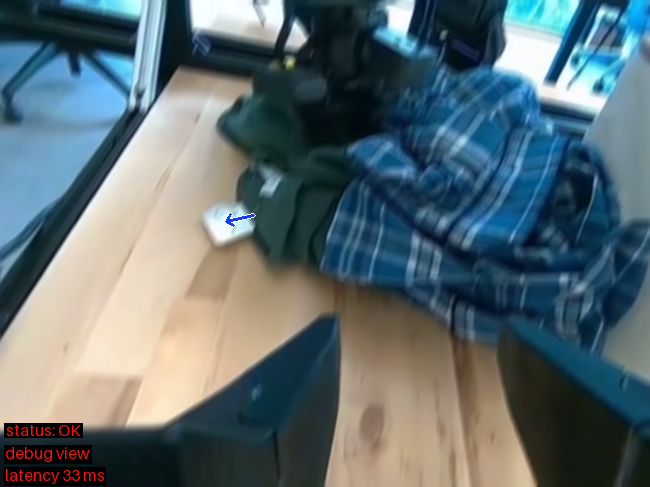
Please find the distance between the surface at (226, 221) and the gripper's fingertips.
353 mm.
